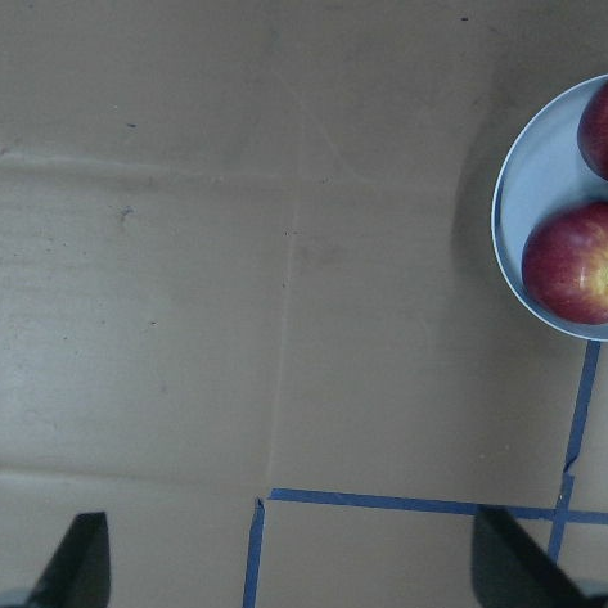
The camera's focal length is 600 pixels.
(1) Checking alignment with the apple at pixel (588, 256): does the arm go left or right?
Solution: Right!
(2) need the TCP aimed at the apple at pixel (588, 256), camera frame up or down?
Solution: Should be up.
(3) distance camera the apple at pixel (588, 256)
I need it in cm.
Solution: 36.2 centimetres from the camera.
